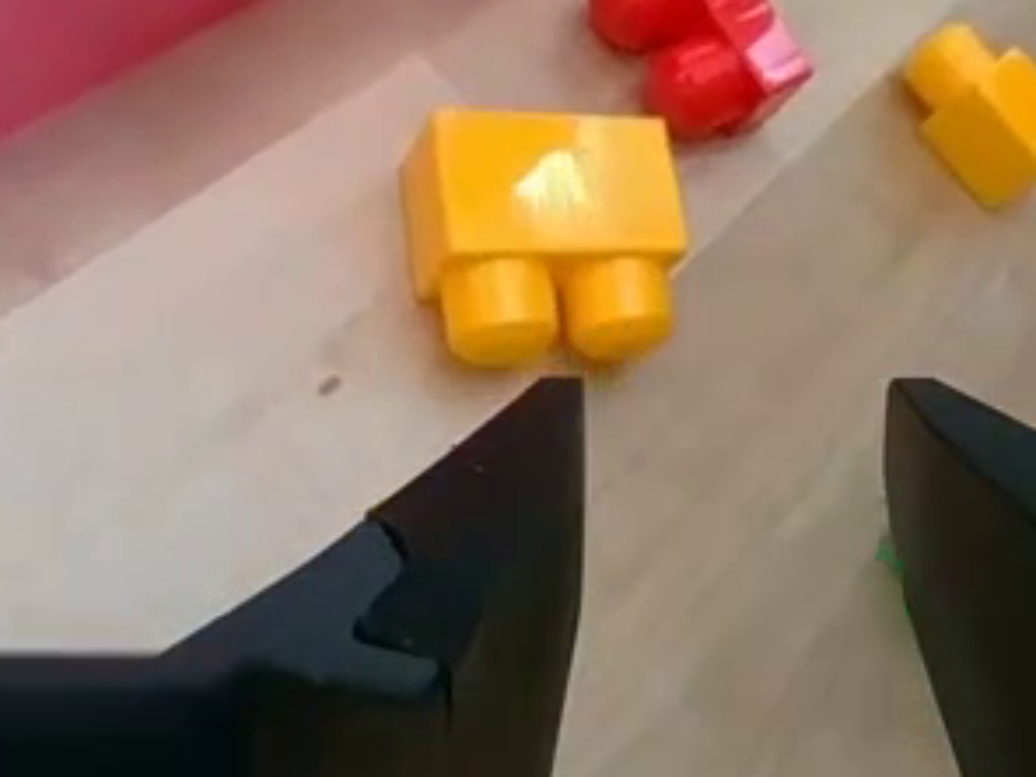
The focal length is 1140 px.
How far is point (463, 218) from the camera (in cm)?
27.0
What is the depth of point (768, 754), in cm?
28.0
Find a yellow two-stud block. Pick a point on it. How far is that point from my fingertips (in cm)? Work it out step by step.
Where the fingertips would meet: pixel (737, 448), depth ≈ 11.0 cm
Yellow two-stud block: pixel (540, 190), depth ≈ 28.1 cm
Forward = object depth − fingertip depth = 28.1 − 11.0 = 17.1 cm
Right of the fingertips ≈ -3.3 cm
Down from the fingertips ≈ -3.4 cm
Distance = √(forward² + right² + down²) = √(17.1² + (-3.3)² + (-3.4)²) = 17.7 cm
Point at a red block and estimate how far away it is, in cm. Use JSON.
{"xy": [680, 5], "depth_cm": 33.3}
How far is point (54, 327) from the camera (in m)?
0.250
